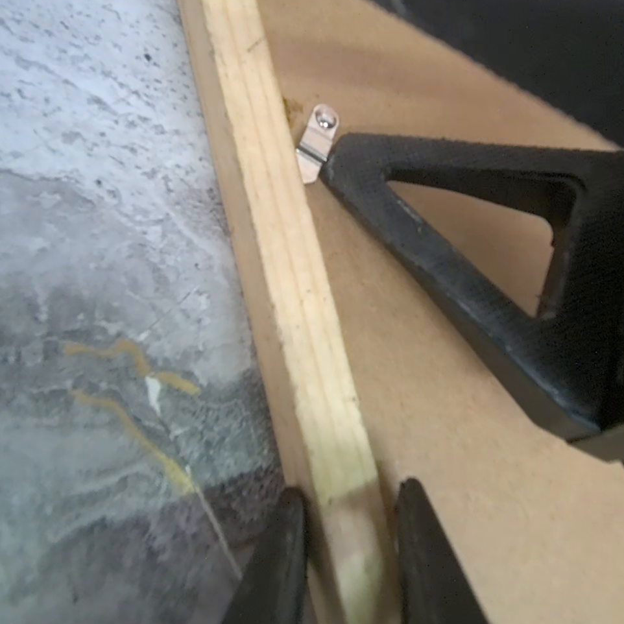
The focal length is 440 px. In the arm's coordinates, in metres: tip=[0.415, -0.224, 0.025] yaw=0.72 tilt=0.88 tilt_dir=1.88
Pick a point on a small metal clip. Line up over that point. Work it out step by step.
Small metal clip: pixel (313, 147)
Where the gripper would land: (347, 511)
Gap right in the image: about -0.010 m
Gap up in the image: about 0.082 m
Image right, in the arm's axes = (cos(yaw), sin(yaw)) = (cos(0.72), sin(0.72)) = (0.752, 0.659)
Image up, in the arm's axes = (-sin(yaw), cos(yaw)) = (-0.659, 0.752)
Move = gap right * image right + gap up * image up = -0.010 * (0.752, 0.659) + 0.082 * (-0.659, 0.752) = (-0.062, 0.055) m
Goal = tip + move = (0.415, -0.224) + (-0.062, 0.055) = (0.353, -0.169) m
Distance to move = sqrt((-0.062)^2 + 0.055^2) = 0.083 m
Lined up to begin with (within 0.02 m)? 0.083 >= 0.02, so no
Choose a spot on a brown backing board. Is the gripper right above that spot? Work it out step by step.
Brown backing board: pixel (586, 552)
Where the gripper would land: (347, 511)
Gap right in the image: about 0.076 m
Gap up in the image: about -0.018 m
Image right, in the arm's axes = (cos(yaw), sin(yaw)) = (cos(0.72), sin(0.72)) = (0.752, 0.659)
Image up, in the arm's axes = (-sin(yaw), cos(yaw)) = (-0.659, 0.752)
Move = gap right * image right + gap up * image up = 0.076 * (0.752, 0.659) + (-0.018) * (-0.659, 0.752) = (0.069, 0.037) m
Goal = tip + move = (0.415, -0.224) + (0.069, 0.037) = (0.484, -0.187) m
Distance to move = sqrt(0.069^2 + 0.037^2) = 0.078 m
Lined up (within 0.02 m)? 0.078 >= 0.02, so no
